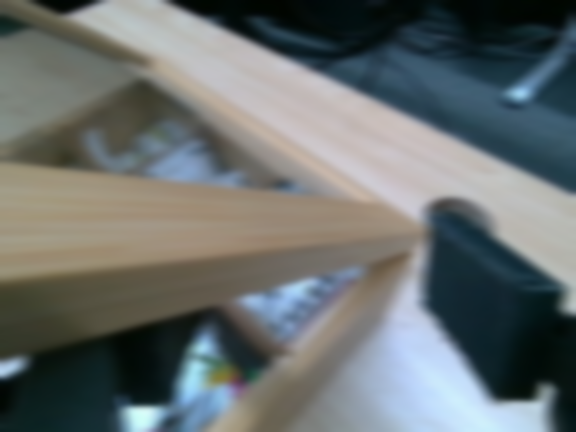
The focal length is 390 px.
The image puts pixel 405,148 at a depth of 34.8 cm.
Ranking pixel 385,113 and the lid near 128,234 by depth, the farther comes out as pixel 385,113.
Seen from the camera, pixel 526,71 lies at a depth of 159.5 cm.
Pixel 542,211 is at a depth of 30.2 cm.
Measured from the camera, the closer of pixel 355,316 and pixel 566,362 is pixel 566,362.
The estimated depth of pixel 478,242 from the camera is 8.5 cm.
